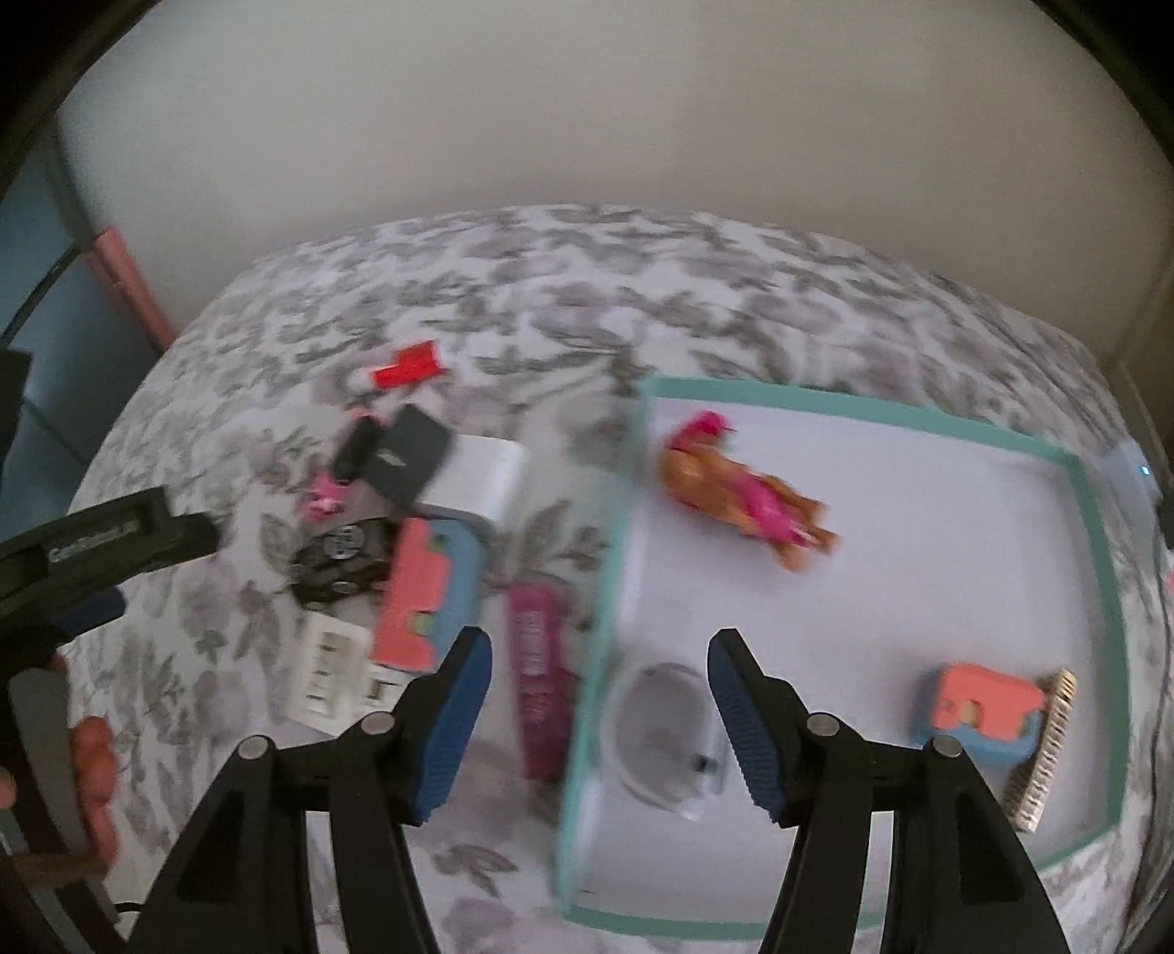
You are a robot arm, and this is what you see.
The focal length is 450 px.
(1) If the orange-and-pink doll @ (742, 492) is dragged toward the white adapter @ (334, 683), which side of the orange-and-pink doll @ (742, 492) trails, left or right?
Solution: Right.
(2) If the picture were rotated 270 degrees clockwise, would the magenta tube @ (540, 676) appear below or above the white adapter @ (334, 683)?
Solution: Above.
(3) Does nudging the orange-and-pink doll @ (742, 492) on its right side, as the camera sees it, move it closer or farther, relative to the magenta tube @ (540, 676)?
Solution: Closer.
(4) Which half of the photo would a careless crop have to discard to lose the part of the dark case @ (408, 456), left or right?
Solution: Left.
